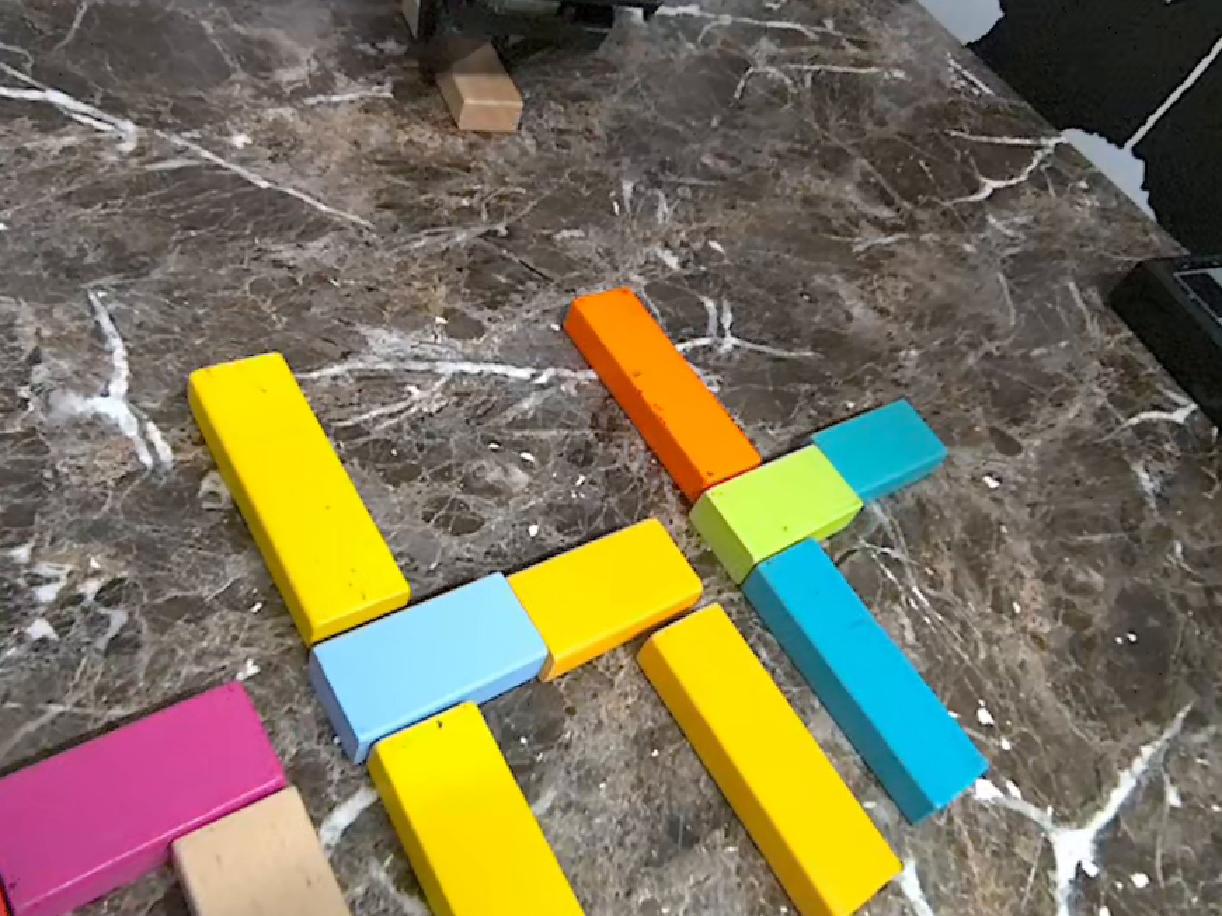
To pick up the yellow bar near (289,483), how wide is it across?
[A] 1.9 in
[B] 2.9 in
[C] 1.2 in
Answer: C
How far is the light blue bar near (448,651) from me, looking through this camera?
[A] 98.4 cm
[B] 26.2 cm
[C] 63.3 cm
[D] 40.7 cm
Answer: B
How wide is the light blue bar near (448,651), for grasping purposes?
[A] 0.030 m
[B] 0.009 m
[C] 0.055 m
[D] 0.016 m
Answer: A
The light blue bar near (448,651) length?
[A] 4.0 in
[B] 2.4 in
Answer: B
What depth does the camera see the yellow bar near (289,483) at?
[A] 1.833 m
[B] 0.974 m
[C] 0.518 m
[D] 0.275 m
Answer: D
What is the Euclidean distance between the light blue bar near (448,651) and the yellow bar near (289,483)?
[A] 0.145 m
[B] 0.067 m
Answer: B
